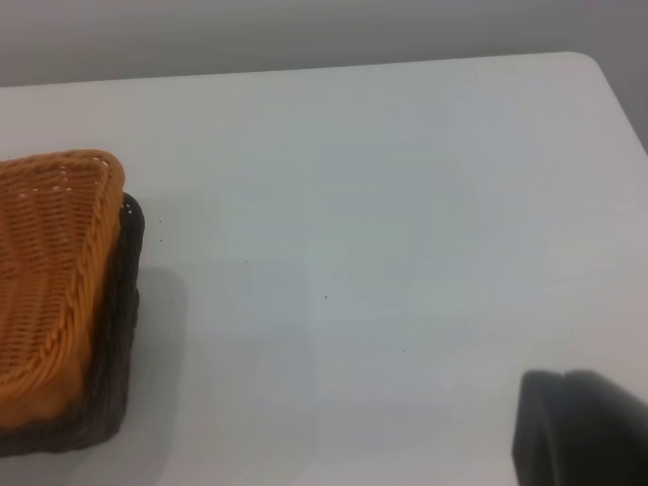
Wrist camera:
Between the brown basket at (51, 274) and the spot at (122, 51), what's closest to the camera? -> The brown basket at (51, 274) is nearer the lens.
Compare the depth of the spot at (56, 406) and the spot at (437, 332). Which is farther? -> The spot at (437, 332) is more distant.
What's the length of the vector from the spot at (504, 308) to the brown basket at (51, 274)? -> roughly 302 mm
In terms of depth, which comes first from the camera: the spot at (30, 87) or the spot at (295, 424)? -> The spot at (295, 424) is nearer.
